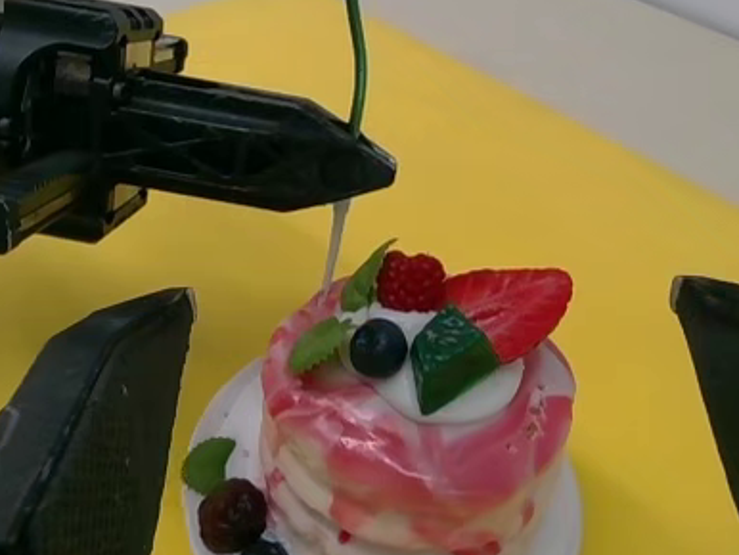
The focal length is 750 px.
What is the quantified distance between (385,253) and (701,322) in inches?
4.38

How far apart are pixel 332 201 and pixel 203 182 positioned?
34 millimetres

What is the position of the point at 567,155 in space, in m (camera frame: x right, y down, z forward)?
(0.112, -0.069, 0.415)

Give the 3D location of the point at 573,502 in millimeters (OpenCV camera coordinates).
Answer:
(63, 70, 235)

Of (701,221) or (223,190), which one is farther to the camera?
(701,221)

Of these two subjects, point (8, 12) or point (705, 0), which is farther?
point (705, 0)

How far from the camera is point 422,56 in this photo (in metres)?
0.484

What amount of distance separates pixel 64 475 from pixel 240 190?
0.136 metres

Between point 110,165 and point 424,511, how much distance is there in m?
0.117

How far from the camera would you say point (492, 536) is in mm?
193

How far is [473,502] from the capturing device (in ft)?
0.601

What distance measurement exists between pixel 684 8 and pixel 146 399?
67.3cm

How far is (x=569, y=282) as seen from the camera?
19.8 centimetres

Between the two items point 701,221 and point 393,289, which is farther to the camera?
point 701,221

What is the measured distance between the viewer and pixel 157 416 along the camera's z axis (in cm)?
8.9

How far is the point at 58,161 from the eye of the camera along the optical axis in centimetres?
18.2

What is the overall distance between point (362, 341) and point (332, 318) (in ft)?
0.045

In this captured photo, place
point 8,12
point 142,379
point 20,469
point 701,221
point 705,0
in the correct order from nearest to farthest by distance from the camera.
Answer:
point 20,469 → point 142,379 → point 8,12 → point 701,221 → point 705,0

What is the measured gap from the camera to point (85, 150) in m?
0.189

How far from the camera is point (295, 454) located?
196mm

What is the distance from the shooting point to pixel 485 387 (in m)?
0.184

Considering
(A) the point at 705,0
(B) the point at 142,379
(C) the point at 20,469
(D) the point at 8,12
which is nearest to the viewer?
(C) the point at 20,469

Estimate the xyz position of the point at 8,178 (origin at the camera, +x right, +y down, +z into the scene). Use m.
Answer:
(-0.082, -0.022, 0.166)
